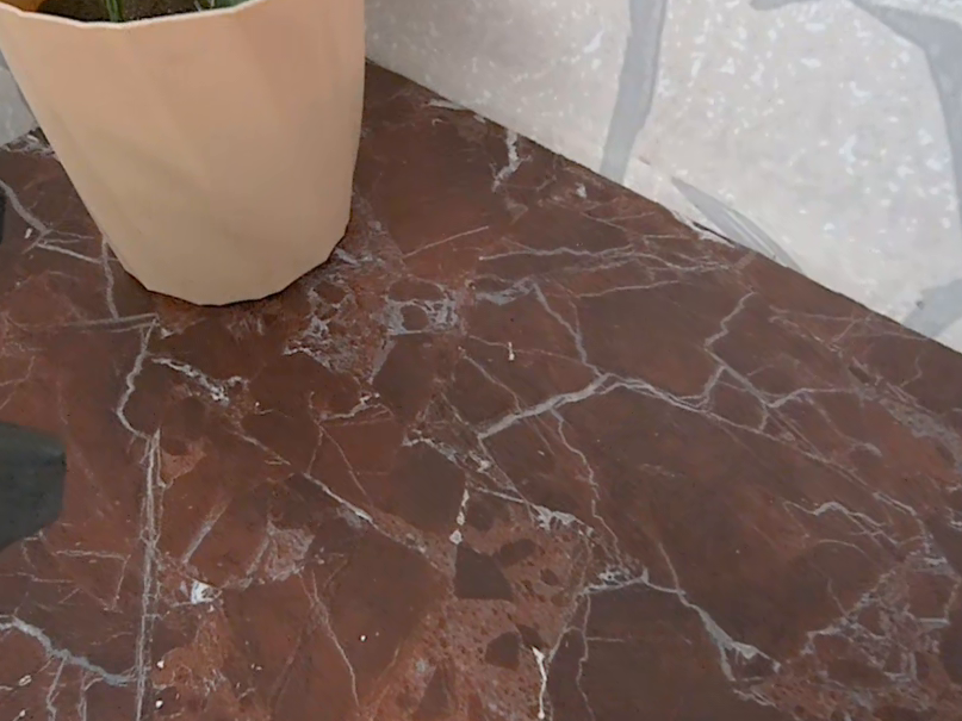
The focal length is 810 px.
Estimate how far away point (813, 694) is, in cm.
32.8
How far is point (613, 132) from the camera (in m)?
0.55
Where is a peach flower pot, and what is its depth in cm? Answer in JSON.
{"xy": [198, 115], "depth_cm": 36.3}
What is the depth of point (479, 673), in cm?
33.9
